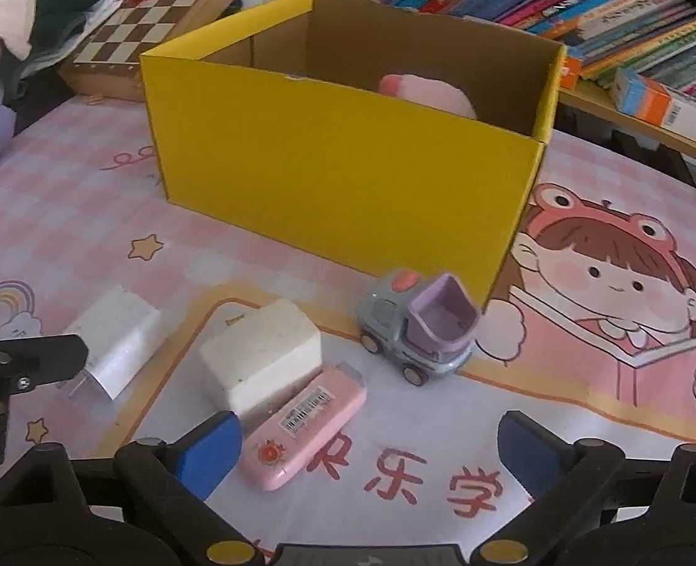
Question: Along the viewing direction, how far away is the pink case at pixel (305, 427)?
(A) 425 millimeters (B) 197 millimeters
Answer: (B)

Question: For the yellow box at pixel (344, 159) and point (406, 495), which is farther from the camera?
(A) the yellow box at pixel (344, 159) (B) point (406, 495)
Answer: (A)

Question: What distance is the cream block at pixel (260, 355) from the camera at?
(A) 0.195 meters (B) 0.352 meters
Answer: (A)

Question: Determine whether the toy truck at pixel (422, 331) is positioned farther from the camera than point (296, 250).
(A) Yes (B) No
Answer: (B)

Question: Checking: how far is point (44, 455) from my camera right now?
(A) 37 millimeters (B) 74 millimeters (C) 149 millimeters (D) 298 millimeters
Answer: (B)

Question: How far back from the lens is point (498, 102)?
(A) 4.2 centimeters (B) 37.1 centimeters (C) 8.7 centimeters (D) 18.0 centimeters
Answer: (B)

